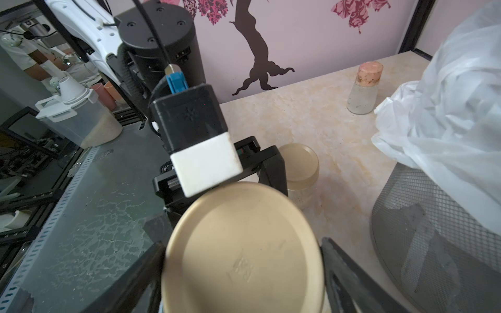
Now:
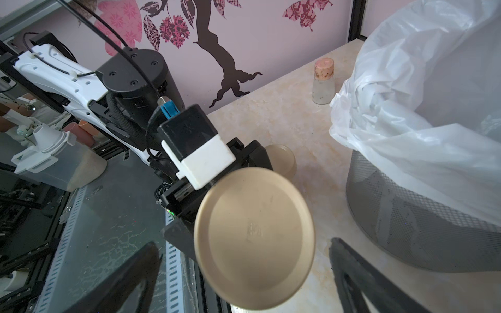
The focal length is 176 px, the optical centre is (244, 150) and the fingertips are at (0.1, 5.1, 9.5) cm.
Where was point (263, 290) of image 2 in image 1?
out of view
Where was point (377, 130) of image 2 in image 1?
[466, 140]
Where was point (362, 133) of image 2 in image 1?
[433, 143]
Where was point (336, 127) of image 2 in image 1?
[385, 134]
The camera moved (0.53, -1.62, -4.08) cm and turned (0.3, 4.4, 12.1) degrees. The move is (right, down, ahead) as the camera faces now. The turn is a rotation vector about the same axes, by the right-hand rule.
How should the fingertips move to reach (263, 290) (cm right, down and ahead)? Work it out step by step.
In image 1: out of view, so can't triangulate
Depth by eye: about 10.5 cm
Right of the camera: about 1.2 cm
Down from the camera: about 7.8 cm
From the fingertips = (right, down, depth) - fingertips = (1.2, 7.8, 10.5) - (0.1, 5.1, 9.5) = (1.1, 2.7, 1.0) cm
Would closing now pinch that exact spot? no
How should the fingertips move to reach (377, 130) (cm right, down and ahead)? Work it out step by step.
In image 1: (466, 140)
Lens distortion: small
Corrected for the turn = (466, 140) rotated by (-0.3, -4.4, -12.1) degrees = (428, 101)
Disparity in x = 428 - 377 = 51 px
Pixels from centre = 428 - 244 = 184 px
Depth = (focal length * move right - pixels from centre * move ahead) / disparity = (176 * 0.53 - 184 * (-4.08)) / 51 = (93.28 - (-750.72)) / 51 = 844 / 51 = 16.5 cm
Right of the camera: about 12.6 cm
Down from the camera: about -1.8 cm
From the fingertips = (right, down, depth) - fingertips = (12.6, -1.8, 16.5) - (0.1, 5.1, 9.5) = (12.5, -6.9, 7.0) cm
Would closing now pinch that exact spot? no
